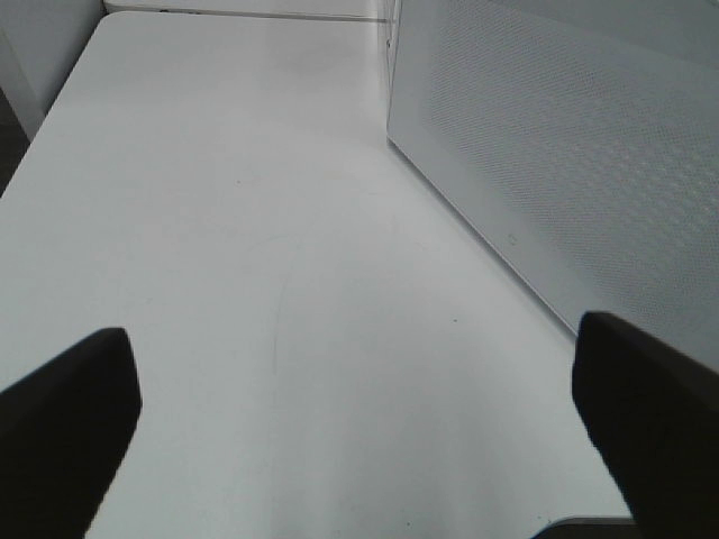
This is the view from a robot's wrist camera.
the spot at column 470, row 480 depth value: 0.35 metres
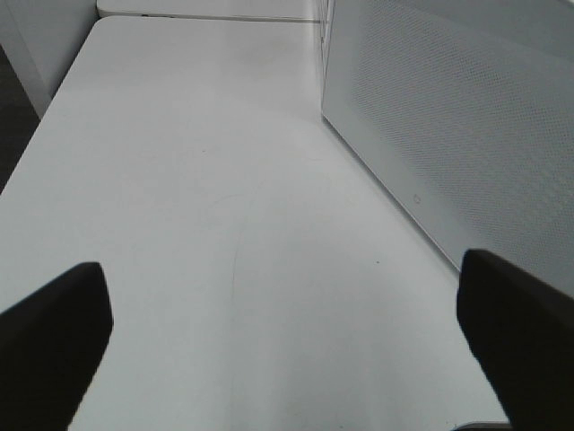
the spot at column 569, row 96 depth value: 0.26 metres
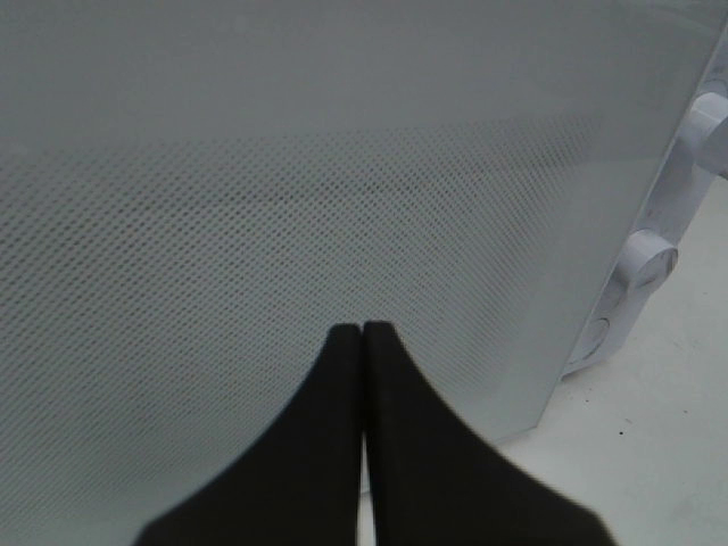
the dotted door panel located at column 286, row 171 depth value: 0.16 metres
